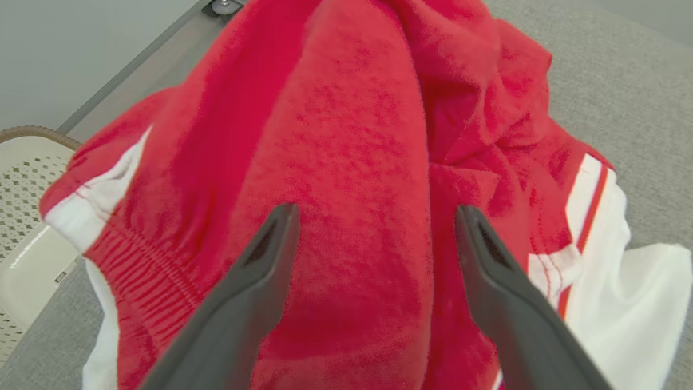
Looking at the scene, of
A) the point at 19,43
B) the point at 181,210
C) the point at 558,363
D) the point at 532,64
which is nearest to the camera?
the point at 558,363

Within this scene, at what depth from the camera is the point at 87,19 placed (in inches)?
21.15

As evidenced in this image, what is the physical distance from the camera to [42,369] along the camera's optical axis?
18.4 centimetres

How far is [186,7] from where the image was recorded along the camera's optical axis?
69.1 centimetres

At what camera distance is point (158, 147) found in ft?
0.44

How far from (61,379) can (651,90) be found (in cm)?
37.7

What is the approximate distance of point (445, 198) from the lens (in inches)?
4.89

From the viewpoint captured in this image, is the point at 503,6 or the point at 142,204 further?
the point at 503,6

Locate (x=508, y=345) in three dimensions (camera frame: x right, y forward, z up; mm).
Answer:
(31, 72, -28)

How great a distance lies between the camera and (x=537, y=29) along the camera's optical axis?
0.28m

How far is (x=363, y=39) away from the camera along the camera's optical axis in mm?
110

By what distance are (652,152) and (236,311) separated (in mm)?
258

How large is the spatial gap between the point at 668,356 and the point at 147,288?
208 mm

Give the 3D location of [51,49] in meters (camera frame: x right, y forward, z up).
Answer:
(-0.387, 0.513, 0.192)

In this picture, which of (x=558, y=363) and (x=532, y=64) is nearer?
(x=558, y=363)

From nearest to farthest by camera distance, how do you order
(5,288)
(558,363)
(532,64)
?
(558,363)
(532,64)
(5,288)

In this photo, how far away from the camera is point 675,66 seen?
26.5 centimetres

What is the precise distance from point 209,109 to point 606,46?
282mm

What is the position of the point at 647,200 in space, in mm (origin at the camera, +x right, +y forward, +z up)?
(168, 209, -3)

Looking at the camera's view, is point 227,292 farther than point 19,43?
No

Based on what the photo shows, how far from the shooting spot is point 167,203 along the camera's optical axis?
0.438ft

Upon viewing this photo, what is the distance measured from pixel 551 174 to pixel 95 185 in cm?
18.8
